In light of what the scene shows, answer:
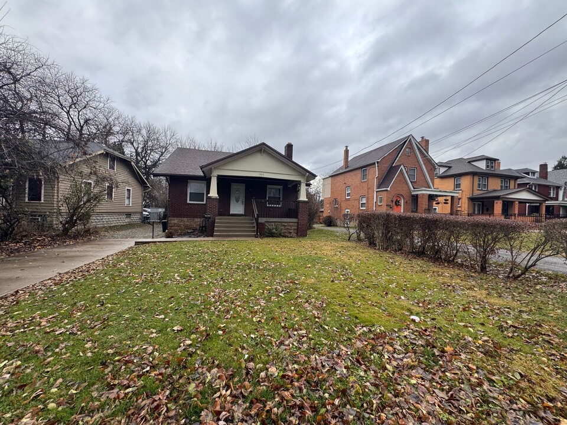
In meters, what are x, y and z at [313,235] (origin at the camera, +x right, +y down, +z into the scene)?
(1.82, 1.40, 14.44)

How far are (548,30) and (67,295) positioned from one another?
17.7 metres

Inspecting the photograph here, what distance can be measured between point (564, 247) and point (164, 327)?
8.17 meters

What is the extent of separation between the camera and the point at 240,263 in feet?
22.7

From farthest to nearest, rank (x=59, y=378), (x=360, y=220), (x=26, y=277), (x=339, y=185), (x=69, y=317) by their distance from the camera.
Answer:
(x=339, y=185) > (x=360, y=220) > (x=26, y=277) > (x=69, y=317) > (x=59, y=378)

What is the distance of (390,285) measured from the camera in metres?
5.26

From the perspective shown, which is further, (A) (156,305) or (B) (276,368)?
(A) (156,305)

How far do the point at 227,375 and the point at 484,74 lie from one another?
58.4 feet

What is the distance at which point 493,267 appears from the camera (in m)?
7.06

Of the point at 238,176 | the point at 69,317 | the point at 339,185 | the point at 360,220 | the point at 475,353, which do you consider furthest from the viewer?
the point at 339,185

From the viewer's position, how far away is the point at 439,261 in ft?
25.4

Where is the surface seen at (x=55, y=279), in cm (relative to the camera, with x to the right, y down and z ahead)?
(-509, 149, 538)

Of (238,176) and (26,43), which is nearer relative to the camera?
(26,43)

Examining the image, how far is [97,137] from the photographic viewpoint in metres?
12.0

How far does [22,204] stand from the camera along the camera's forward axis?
1285 centimetres

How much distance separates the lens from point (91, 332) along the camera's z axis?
125 inches

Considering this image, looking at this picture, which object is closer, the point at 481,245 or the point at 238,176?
the point at 481,245

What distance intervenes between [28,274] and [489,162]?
4147cm

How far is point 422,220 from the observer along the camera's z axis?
26.7 feet

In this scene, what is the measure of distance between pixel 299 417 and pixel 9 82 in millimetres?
11812

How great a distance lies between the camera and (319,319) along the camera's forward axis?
3684mm

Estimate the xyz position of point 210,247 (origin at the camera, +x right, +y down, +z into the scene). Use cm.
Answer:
(-281, 135, 929)

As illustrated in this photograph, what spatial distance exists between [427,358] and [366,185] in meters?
22.7
